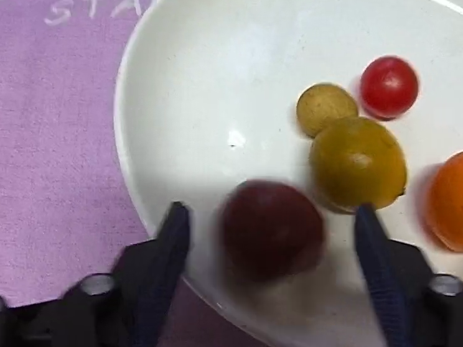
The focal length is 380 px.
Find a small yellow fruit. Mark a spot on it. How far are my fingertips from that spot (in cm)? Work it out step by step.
Where the fingertips would meet: pixel (269, 217), depth ≈ 13.1 cm
Small yellow fruit: pixel (327, 108), depth ≈ 16.4 cm
Forward = object depth - fingertip depth = 16.4 - 13.1 = 3.3 cm
Right of the fingertips ≈ 2.5 cm
Down from the fingertips ≈ -3.9 cm
Total distance = √(forward² + right² + down²) = √(3.3² + 2.5² + (-3.9)²) = 5.7 cm
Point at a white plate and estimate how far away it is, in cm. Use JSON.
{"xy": [251, 18], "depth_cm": 21.5}
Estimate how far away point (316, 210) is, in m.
0.125
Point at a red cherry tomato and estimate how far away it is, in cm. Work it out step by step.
Location: (389, 86)
Edges: (389, 55), (389, 120)
Size in pixels = 120 - 55 = 65 px
Real size ≈ 3.2 cm
Depth = focal length · real size / size in pixels = 380 · 3.2 / 65 = 18.7 cm
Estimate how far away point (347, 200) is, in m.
0.142
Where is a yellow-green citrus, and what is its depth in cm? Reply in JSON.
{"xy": [356, 161], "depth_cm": 13.8}
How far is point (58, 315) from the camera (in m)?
0.062
